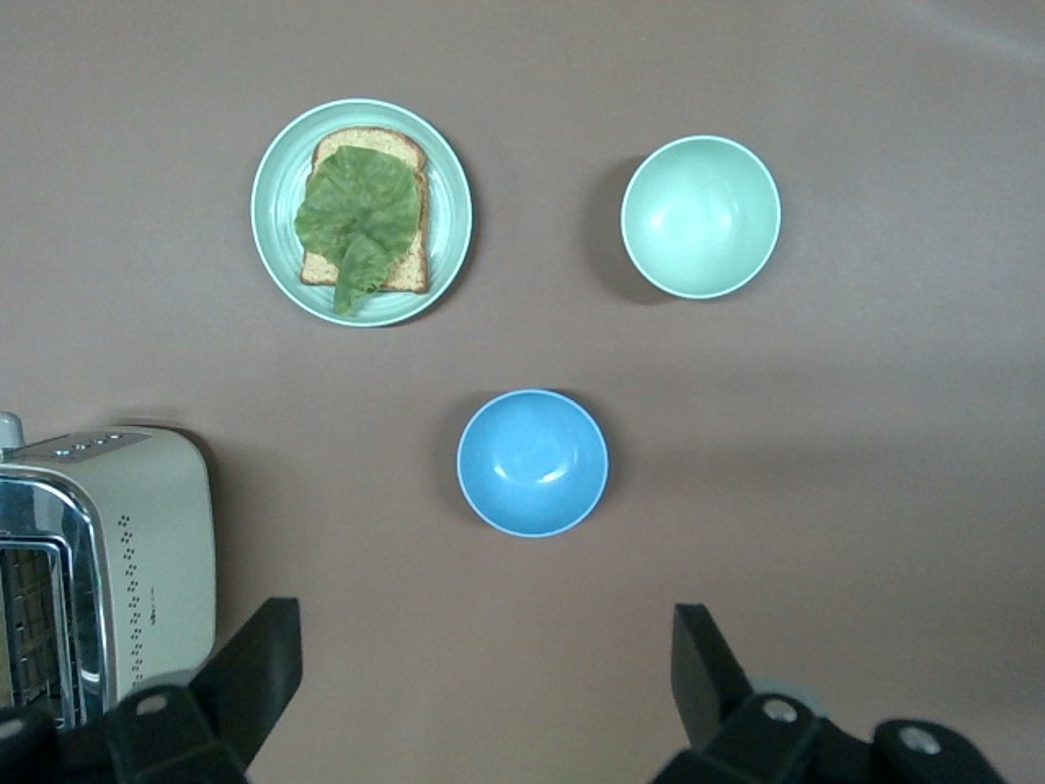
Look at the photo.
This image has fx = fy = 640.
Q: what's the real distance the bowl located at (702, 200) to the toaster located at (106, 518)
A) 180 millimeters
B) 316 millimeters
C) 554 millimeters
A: C)
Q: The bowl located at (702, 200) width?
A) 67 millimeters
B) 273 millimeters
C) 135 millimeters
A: C)
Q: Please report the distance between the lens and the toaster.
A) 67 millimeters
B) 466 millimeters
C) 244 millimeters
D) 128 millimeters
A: B)
